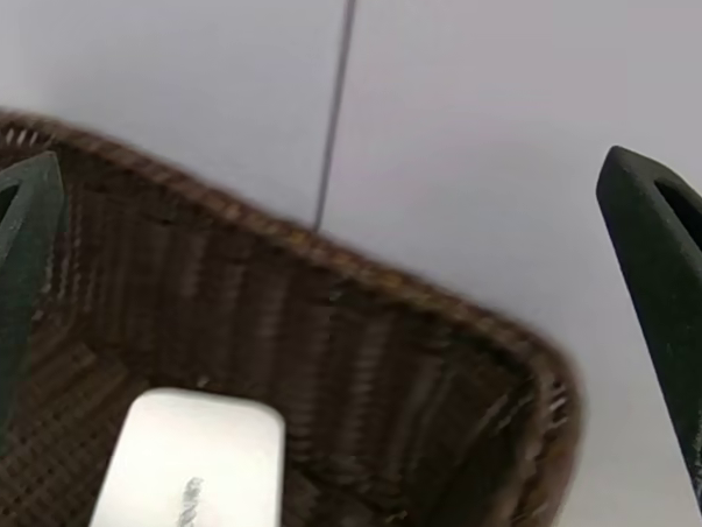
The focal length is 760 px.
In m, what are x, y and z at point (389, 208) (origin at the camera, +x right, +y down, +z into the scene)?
(0.014, -0.023, 0.309)

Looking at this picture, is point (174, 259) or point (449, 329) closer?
point (449, 329)

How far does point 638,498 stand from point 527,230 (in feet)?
0.341

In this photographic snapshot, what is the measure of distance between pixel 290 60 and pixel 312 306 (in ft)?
0.341

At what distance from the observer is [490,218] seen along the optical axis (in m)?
0.289

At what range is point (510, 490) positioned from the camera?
0.248 metres

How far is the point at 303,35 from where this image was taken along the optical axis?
0.301 m

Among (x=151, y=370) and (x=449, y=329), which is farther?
(x=151, y=370)

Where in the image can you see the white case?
(185, 500)

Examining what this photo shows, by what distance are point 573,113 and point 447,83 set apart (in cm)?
4.5

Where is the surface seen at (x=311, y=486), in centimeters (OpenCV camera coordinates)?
(-2.0, 10.5, 36.5)

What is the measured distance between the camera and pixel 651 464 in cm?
28.6

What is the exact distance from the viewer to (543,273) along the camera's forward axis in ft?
0.945

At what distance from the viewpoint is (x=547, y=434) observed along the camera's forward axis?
263 mm

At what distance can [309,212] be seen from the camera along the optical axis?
0.334 metres

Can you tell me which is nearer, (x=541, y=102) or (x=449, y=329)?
(x=541, y=102)

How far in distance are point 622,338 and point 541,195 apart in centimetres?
5.8

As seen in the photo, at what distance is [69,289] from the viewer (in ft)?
1.328
